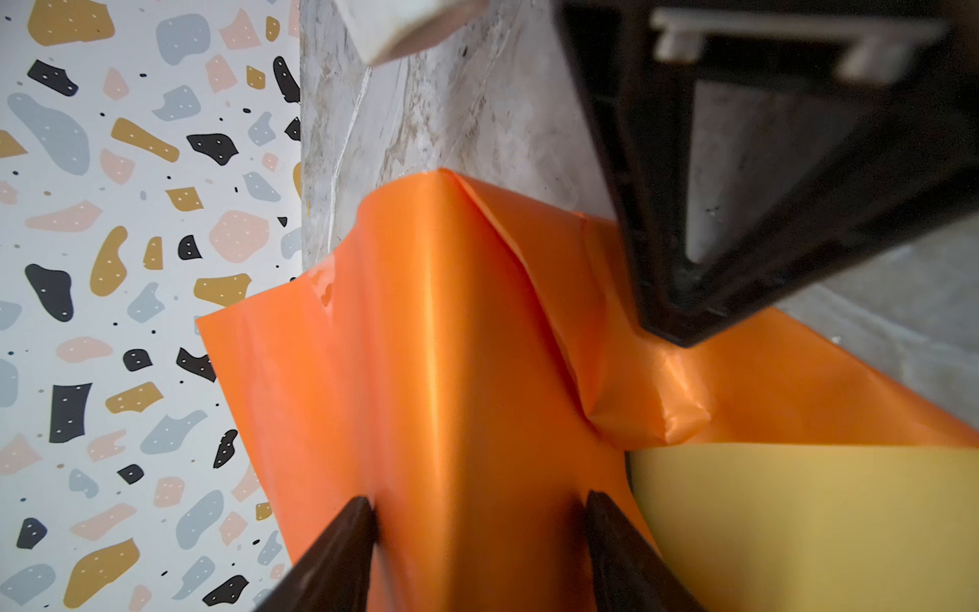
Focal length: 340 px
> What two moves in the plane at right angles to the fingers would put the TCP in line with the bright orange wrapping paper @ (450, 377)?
Left by 7mm, then up by 49mm
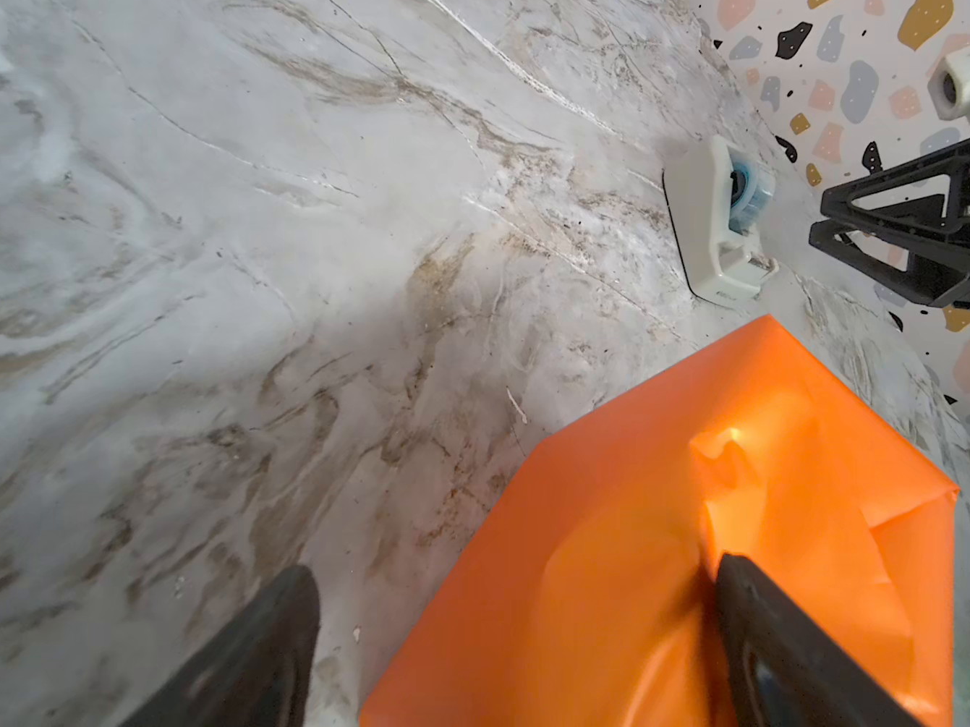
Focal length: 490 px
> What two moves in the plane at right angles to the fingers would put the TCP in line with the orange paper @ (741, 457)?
Right by 51mm, then up by 9mm
